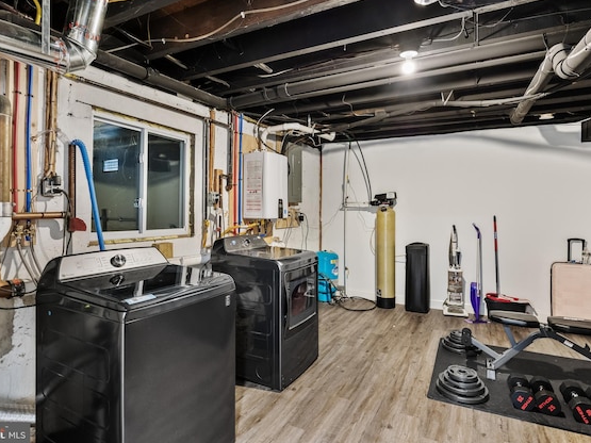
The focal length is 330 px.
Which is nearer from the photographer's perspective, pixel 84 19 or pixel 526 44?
pixel 84 19

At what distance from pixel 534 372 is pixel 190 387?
9.84 feet

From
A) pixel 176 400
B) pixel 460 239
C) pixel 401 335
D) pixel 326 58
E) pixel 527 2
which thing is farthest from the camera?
pixel 460 239

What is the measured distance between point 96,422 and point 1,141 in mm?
1561

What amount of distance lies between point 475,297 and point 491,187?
59.1 inches

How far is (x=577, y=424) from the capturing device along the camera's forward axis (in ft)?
7.33

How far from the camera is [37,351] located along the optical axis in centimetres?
171

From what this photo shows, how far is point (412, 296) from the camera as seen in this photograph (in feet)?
15.4

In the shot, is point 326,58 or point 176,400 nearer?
point 176,400

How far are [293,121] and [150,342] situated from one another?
352cm

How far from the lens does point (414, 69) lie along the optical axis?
2578 millimetres

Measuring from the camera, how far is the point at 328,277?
507 cm

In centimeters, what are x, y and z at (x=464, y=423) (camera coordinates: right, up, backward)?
(115, -137, -227)

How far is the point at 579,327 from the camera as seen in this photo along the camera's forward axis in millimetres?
2684

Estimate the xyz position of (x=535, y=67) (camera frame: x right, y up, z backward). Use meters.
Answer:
(1.96, 1.26, -2.72)

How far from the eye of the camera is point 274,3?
2019mm

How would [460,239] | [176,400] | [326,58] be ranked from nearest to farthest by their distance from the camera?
1. [176,400]
2. [326,58]
3. [460,239]

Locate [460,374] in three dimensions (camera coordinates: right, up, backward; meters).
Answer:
(1.30, -1.21, -2.64)

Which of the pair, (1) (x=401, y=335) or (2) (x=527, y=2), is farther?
(1) (x=401, y=335)

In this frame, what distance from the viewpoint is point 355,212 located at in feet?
17.9

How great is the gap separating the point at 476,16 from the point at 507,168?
117 inches

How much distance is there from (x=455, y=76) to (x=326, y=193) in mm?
2944

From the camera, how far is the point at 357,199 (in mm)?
5422
